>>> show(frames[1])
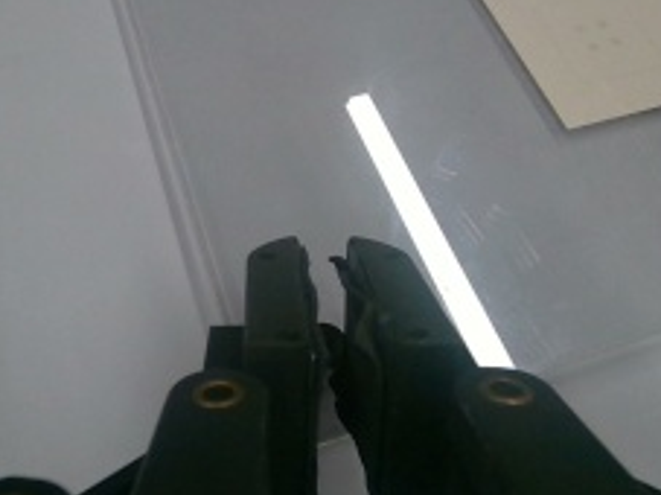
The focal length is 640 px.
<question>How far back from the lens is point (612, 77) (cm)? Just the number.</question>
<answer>15.5</answer>
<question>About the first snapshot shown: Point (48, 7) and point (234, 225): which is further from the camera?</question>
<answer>point (48, 7)</answer>
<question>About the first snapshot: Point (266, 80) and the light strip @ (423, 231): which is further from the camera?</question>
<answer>point (266, 80)</answer>
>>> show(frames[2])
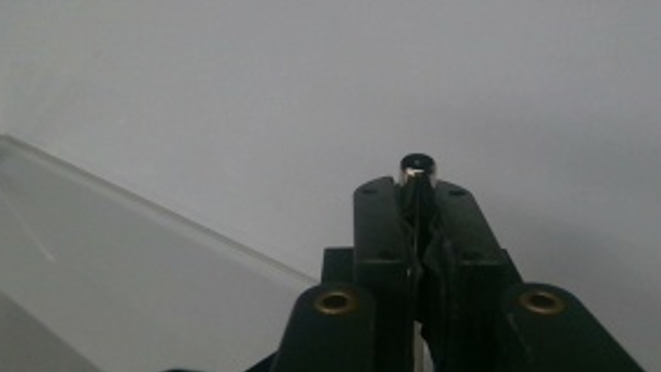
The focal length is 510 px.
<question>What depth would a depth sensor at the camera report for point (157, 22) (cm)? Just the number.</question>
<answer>25.3</answer>
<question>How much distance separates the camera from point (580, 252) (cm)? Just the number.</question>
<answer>12.7</answer>
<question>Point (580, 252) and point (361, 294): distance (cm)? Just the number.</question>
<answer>8.3</answer>
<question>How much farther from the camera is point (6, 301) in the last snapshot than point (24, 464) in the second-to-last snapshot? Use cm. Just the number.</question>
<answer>8.9</answer>
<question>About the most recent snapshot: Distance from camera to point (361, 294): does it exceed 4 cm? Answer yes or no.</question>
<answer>Yes</answer>
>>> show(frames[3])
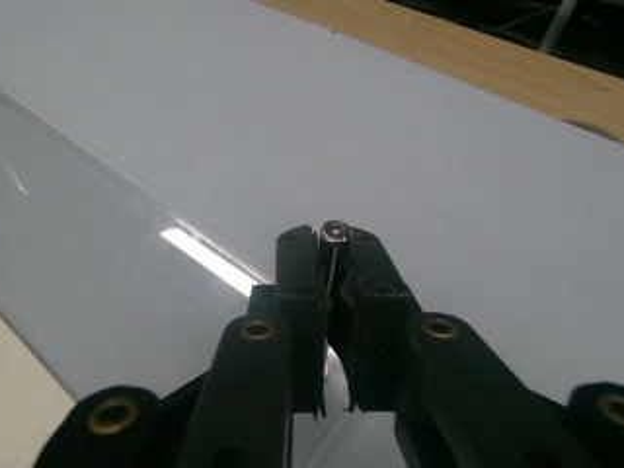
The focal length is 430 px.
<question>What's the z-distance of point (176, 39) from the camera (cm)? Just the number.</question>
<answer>25.2</answer>
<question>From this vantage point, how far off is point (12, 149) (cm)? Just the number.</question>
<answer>18.7</answer>
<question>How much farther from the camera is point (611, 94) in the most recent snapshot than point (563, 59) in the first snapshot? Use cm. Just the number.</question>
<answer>11.0</answer>
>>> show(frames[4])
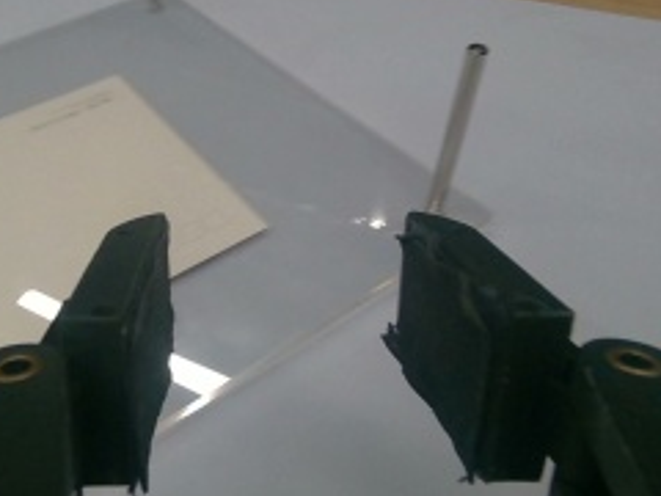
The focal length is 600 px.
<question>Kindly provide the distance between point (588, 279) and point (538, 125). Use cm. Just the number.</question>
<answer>8.4</answer>
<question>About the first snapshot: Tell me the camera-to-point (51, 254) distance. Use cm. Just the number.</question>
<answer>12.4</answer>
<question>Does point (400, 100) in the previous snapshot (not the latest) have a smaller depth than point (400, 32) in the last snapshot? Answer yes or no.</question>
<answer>Yes</answer>
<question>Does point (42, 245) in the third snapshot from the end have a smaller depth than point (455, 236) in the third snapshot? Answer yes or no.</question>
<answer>No</answer>
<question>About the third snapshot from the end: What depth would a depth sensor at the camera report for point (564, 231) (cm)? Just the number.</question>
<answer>13.1</answer>
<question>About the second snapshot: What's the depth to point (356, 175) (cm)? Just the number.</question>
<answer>16.5</answer>
